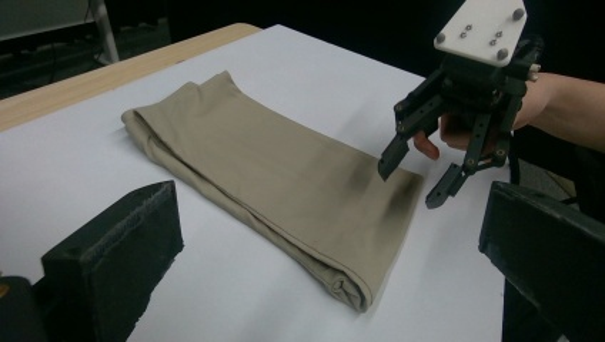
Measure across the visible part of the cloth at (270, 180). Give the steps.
True size ≈ 31.4 cm
Edges: (135, 108), (400, 249)
Apparent size = √((400 - 135)² + (249 - 108)²) = 300 px
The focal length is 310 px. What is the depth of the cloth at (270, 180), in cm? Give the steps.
Depth = focal length · true size / apparent size = 310 · 31.4 / 300 = 32.4 cm
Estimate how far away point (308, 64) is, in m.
0.548
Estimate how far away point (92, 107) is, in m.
0.377
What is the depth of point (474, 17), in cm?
22.9
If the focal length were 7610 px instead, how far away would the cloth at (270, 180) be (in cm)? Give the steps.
Depth = focal length · true size / apparent size = 7610 · 31.4 / 300 = 796.5 cm
